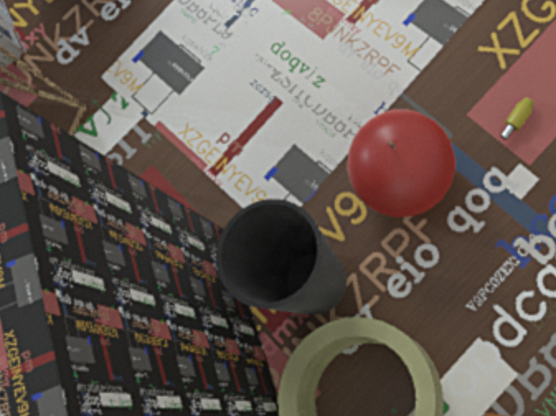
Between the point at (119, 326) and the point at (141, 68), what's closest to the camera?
the point at (119, 326)
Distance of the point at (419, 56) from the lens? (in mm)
approximately 603 mm
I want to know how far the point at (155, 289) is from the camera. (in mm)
approximately 435 mm
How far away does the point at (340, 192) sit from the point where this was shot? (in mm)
approximately 595 mm
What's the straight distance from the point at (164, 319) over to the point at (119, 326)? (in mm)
approximately 54 mm
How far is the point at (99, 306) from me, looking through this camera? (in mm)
approximately 366 mm
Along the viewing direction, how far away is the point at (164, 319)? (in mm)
approximately 430 mm
